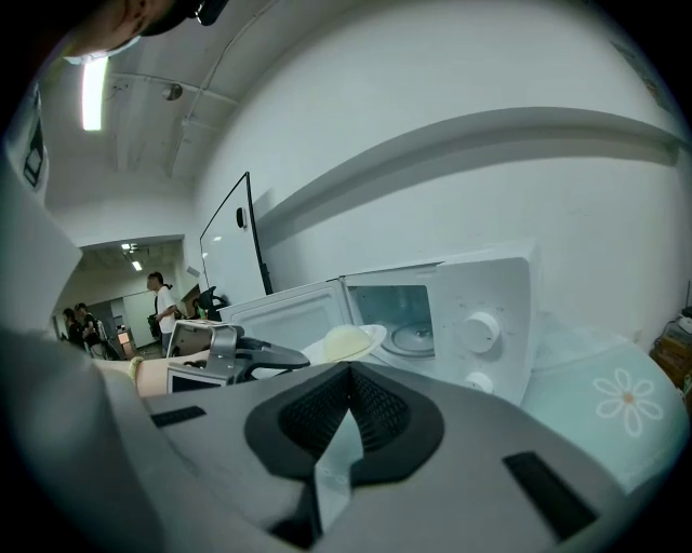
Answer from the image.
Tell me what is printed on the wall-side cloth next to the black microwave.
The microwave is white, not black, and the pale cloth beside it has a flower on it.

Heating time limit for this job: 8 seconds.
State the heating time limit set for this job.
8 seconds

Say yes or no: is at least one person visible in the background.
Yes, on the left.

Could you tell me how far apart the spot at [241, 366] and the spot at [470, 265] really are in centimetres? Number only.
26.1

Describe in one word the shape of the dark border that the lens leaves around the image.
Round

